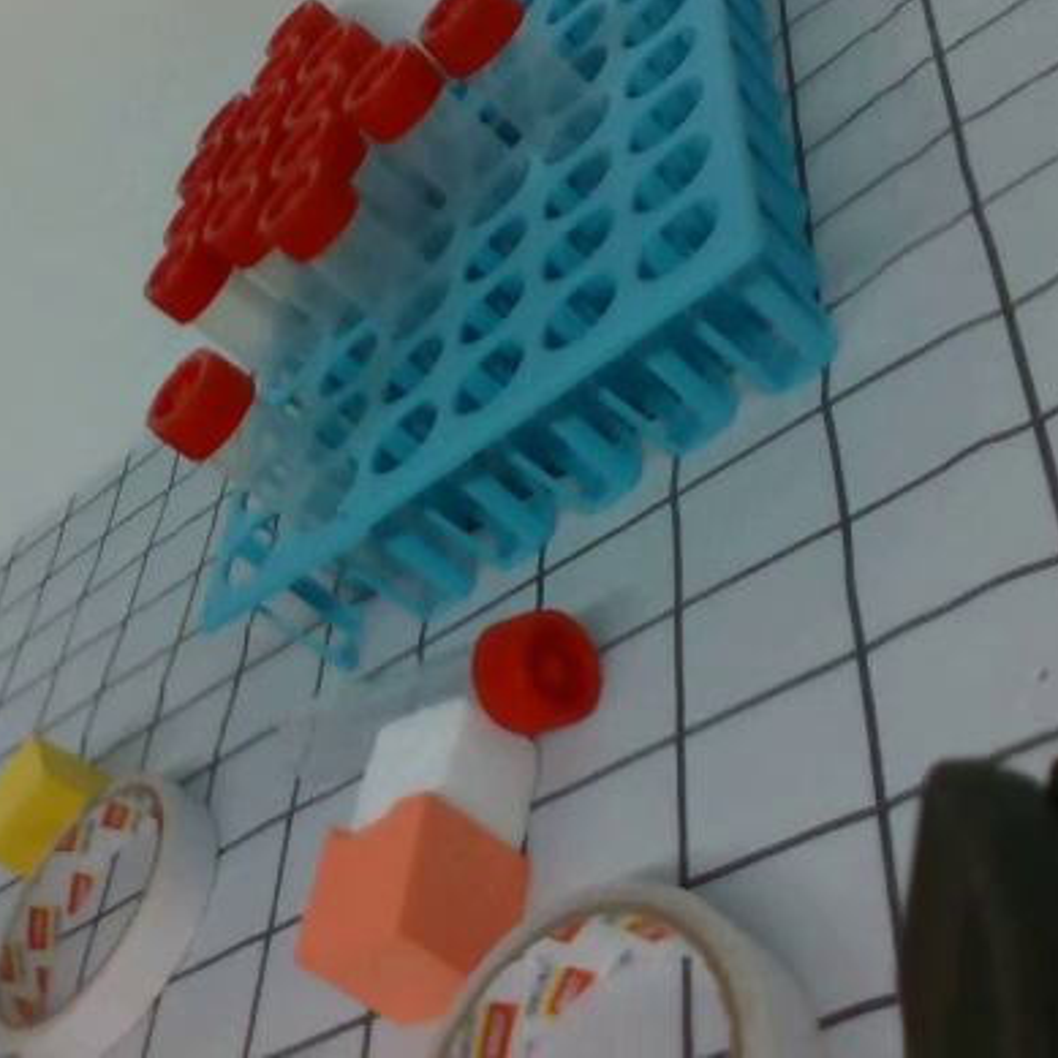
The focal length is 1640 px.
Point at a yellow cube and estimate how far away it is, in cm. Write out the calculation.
Pixel: (44, 787)
Edges: (0, 776), (62, 828)
Apparent size = √((62 - 0)² + (828 - 776)²) = 81 px
Physical size ≈ 2.9 cm
Distance from the camera = focal length · physical size / apparent size = 1640 · 2.9 / 81 = 58.7 cm
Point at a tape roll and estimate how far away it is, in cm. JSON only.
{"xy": [74, 977], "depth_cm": 51.6}
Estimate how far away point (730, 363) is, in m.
0.420
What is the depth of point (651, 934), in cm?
32.3
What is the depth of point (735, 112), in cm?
42.8
